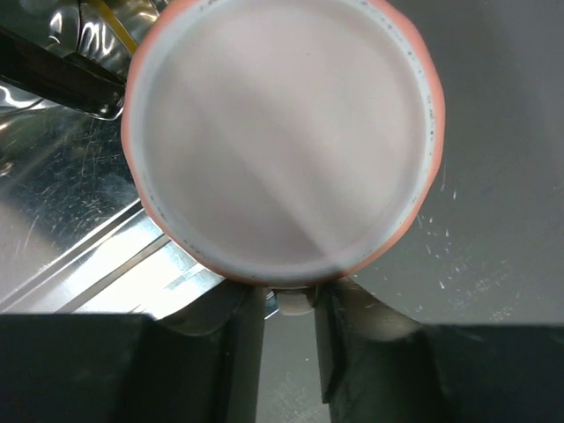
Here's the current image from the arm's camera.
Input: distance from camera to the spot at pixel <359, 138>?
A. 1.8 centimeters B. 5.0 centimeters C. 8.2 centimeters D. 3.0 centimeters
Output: C
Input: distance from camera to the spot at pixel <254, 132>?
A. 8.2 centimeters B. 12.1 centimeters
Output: A
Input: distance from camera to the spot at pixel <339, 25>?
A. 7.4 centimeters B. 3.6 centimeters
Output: A
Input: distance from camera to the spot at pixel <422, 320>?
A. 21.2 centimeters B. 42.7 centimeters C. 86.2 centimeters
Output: A
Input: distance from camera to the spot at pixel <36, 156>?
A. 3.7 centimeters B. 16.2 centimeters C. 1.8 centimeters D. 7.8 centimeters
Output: B
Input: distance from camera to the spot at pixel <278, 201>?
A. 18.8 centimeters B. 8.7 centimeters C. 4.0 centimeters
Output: B
